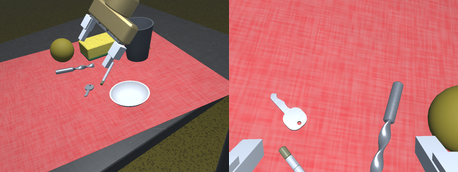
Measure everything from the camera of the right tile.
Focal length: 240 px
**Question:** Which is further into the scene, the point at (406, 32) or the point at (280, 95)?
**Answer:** Farther: the point at (406, 32)

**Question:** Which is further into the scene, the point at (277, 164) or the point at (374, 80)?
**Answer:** Farther: the point at (374, 80)

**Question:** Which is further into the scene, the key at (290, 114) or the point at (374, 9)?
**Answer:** Farther: the point at (374, 9)

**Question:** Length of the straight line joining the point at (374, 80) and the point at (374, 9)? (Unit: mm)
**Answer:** About 101mm, straight-line.

